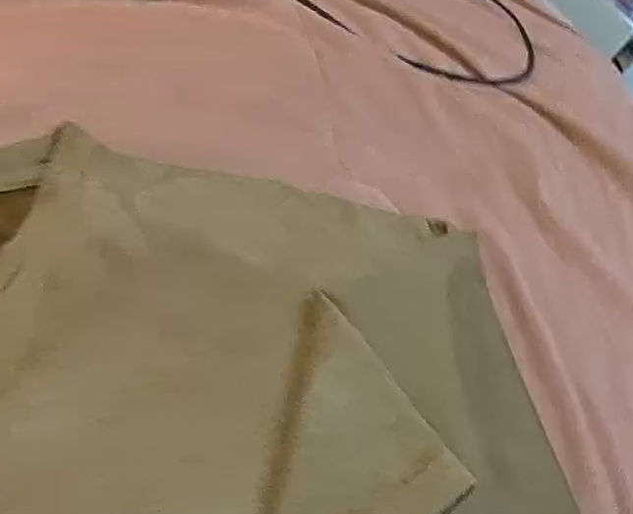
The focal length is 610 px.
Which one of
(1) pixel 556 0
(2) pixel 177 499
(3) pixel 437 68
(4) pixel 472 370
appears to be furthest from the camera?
(1) pixel 556 0

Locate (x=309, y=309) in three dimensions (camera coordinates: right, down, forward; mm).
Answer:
(-3, 21, 239)

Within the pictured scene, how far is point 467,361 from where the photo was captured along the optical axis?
249 mm

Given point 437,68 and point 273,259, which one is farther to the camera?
point 437,68

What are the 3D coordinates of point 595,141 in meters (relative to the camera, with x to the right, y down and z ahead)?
(0.196, -0.095, 0.404)

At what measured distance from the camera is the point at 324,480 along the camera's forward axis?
0.637 feet

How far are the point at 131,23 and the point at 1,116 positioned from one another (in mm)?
98

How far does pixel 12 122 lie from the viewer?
25.1 cm

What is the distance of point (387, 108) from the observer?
1.109ft

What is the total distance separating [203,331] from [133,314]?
27mm

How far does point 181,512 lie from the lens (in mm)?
173

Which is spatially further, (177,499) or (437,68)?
(437,68)

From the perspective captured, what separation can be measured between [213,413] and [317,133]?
0.162m

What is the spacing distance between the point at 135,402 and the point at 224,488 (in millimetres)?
42

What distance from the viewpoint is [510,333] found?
27.3 cm

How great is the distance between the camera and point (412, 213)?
298 millimetres

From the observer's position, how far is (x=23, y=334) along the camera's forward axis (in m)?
0.198

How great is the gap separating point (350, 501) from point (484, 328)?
110 mm

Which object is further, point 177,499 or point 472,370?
point 472,370

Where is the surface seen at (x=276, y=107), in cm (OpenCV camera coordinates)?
(-2.0, -7.8, 30.7)

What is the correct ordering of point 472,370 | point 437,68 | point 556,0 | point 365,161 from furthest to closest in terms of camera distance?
point 556,0 > point 437,68 > point 365,161 > point 472,370

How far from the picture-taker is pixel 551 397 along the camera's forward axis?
25.7 centimetres

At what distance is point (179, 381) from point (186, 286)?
4.1 centimetres
